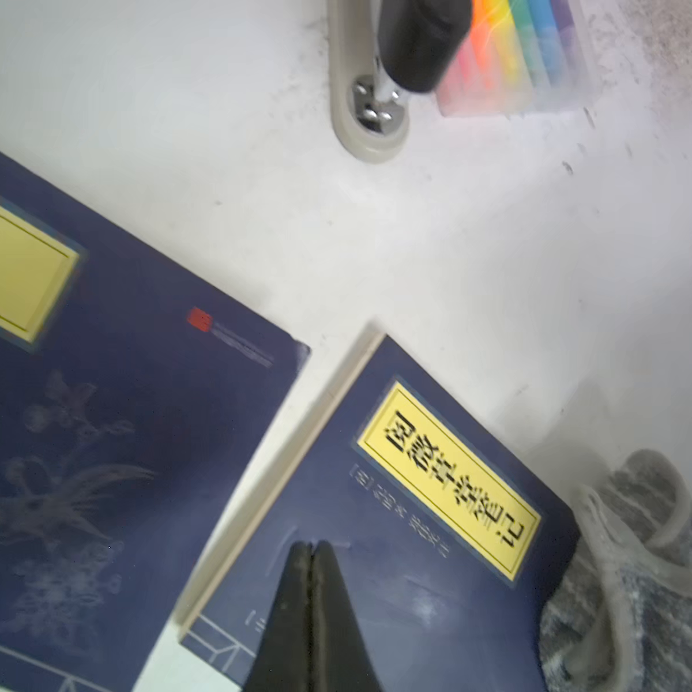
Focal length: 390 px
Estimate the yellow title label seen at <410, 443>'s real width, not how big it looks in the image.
3.1 centimetres

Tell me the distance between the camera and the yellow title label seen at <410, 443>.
16.7 centimetres

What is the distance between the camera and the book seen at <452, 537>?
16.8 centimetres

